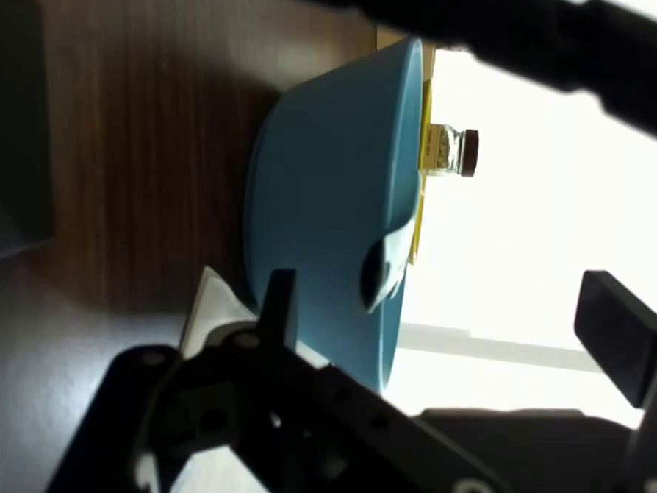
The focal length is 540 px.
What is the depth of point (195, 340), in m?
0.193
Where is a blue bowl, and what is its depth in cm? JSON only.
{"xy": [333, 181], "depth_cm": 20.0}
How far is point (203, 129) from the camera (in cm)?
18.6
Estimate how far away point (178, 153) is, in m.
0.170
